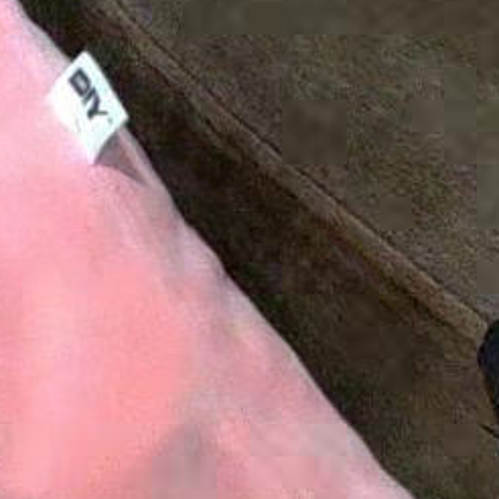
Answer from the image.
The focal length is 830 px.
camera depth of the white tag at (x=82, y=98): 210mm
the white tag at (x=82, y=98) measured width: 15mm
